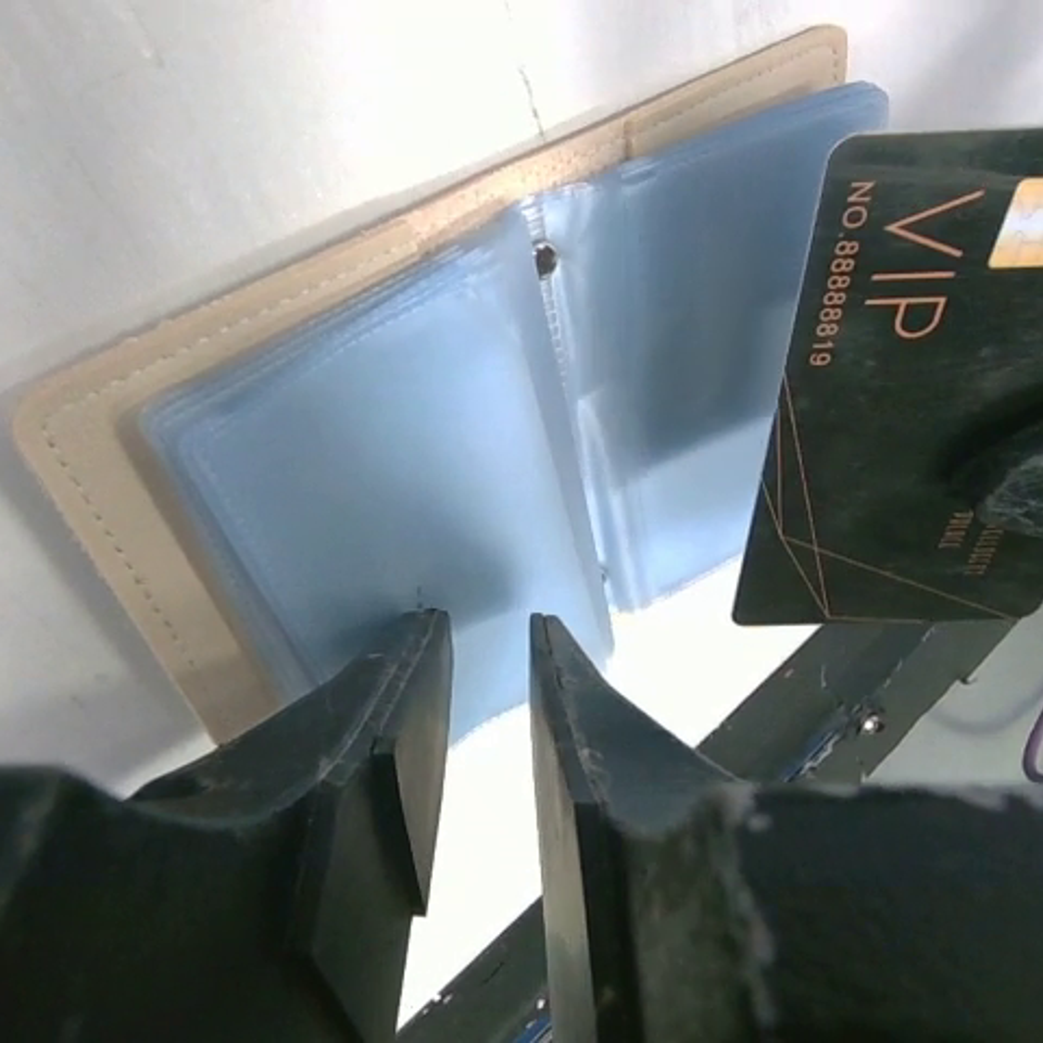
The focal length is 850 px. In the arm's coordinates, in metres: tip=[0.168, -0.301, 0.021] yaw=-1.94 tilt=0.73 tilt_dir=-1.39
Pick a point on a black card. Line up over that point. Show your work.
Black card: at (935, 370)
Spot straight below the gripper: (464, 606)
Offset right in the picture ~ 0.044 m
Offset up in the picture ~ 0.049 m
Picture right, in the arm's axes = (cos(yaw), sin(yaw)) = (cos(-1.94), sin(-1.94)) = (-0.361, -0.933)
Picture up, in the arm's axes = (-sin(yaw), cos(yaw)) = (0.933, -0.361)
Move = offset right * picture right + offset up * picture up = 0.044 * (-0.361, -0.933) + 0.049 * (0.933, -0.361) = (0.030, -0.059) m
Goal = tip + move = (0.168, -0.301) + (0.030, -0.059) = (0.198, -0.360) m
Length of the move = sqrt(0.030**2 + (-0.059)**2) = 0.066 m
Lined up before moving (within 0.02 m)? 0.066 >= 0.02, so no
